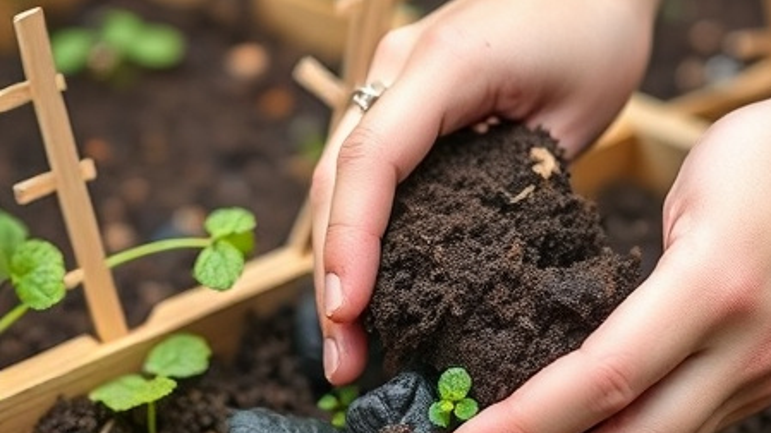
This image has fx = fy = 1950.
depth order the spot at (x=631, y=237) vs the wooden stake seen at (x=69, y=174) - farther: The spot at (x=631, y=237).
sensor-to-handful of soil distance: 62.7 centimetres.
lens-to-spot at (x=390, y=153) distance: 63.3 centimetres.
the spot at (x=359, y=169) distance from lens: 62.8 centimetres.
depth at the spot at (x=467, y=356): 62.0 centimetres.
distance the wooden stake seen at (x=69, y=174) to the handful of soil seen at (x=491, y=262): 15.2 centimetres.
